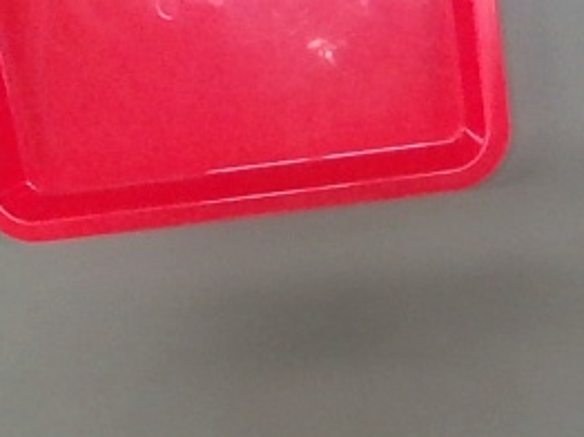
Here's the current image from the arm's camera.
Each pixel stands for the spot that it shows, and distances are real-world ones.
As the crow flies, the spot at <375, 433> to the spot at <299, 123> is 0.22 m.
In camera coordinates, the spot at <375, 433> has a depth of 0.59 m.
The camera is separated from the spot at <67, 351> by 0.60 m.
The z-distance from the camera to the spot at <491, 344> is 0.57 m.
